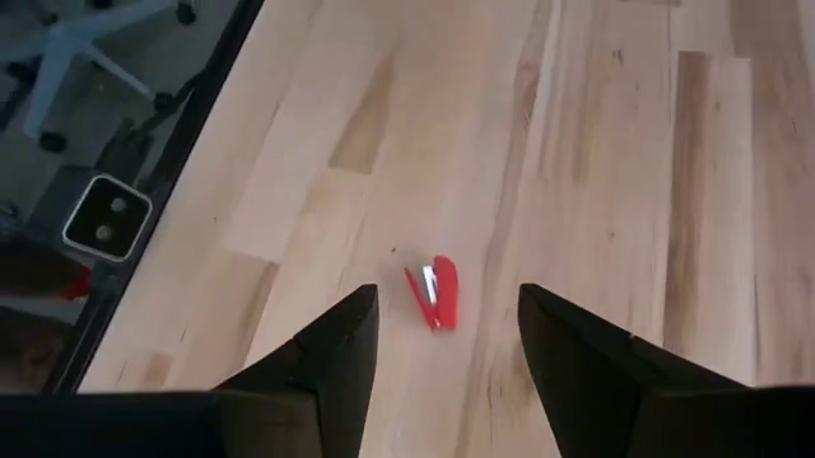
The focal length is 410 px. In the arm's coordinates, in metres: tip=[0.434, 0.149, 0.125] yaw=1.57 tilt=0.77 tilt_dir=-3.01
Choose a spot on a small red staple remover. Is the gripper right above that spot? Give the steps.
Small red staple remover: pixel (439, 300)
Spot straight below the gripper: (463, 353)
Error right in the image ≈ -0.011 m
Error up in the image ≈ 0.026 m
Image right, in the arm's axes = (cos(yaw), sin(yaw)) = (cos(1.57), sin(1.57)) = (0.001, 1.000)
Image up, in the arm's axes = (-sin(yaw), cos(yaw)) = (-1.000, 0.001)
Move = error right × image right + error up × image up = -0.011 × (0.001, 1.000) + 0.026 × (-1.000, 0.001) = (-0.026, -0.011) m
Goal = tip + move = (0.434, 0.149) + (-0.026, -0.011) = (0.408, 0.138) m
Distance to move = √((-0.026)² + (-0.011)²) = 0.028 m
Lined up (within 0.02 m)? 0.028 ≥ 0.02, so no
